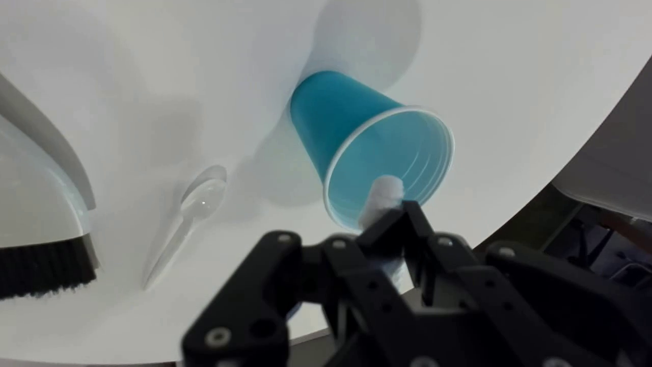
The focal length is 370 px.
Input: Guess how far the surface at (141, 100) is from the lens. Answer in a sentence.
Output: The depth of the surface at (141, 100) is 26.0 centimeters.
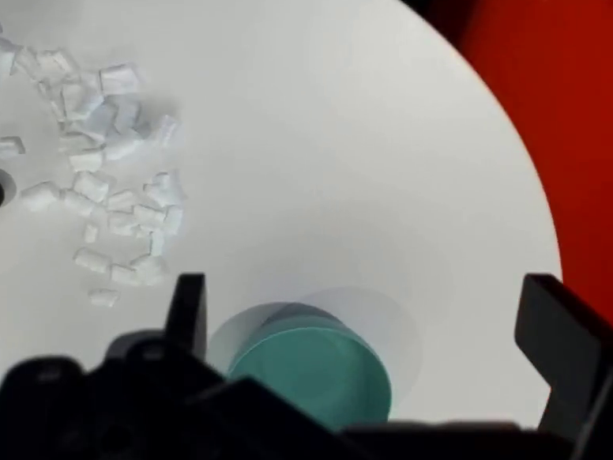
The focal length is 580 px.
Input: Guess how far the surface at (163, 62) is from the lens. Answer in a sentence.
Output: The depth of the surface at (163, 62) is 51.6 centimeters.
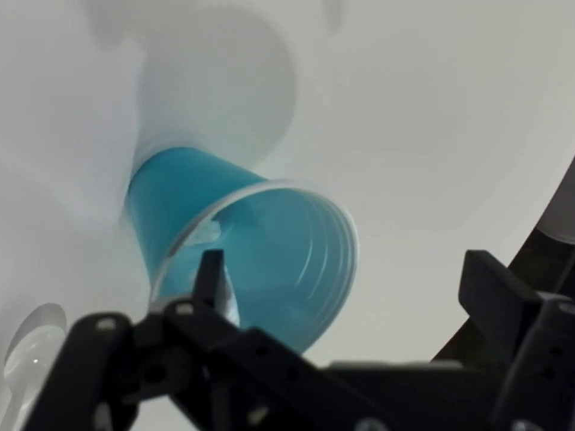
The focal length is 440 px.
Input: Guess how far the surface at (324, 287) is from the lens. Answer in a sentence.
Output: The depth of the surface at (324, 287) is 20.8 centimeters.
